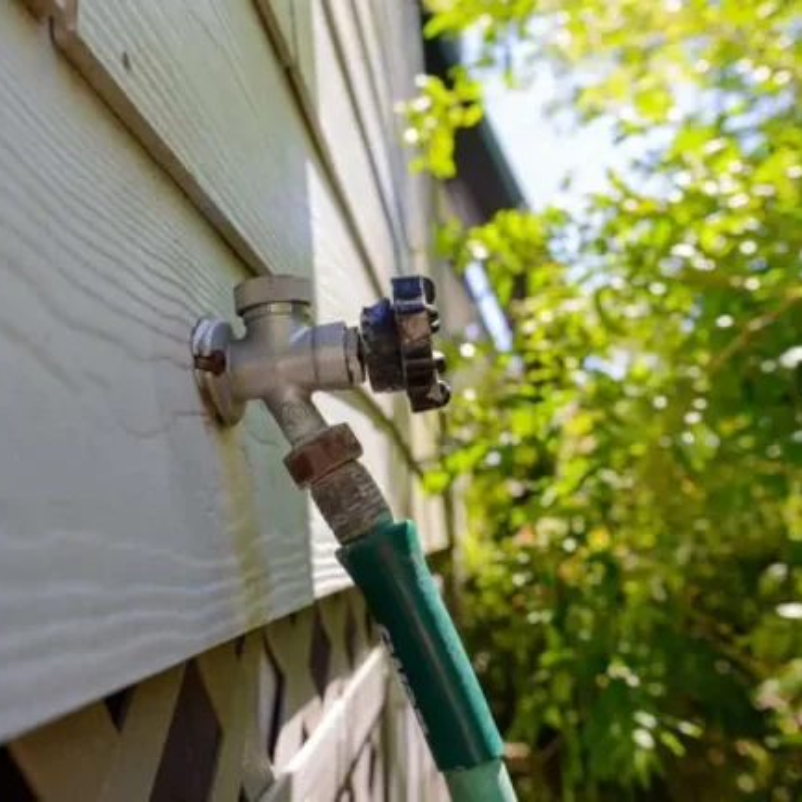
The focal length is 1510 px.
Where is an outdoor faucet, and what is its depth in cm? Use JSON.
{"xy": [316, 368], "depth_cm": 66.5}
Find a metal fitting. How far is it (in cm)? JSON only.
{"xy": [275, 353], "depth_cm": 67.0}
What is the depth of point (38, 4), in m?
0.53
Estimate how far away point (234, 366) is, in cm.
68.0
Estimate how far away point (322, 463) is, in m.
0.67
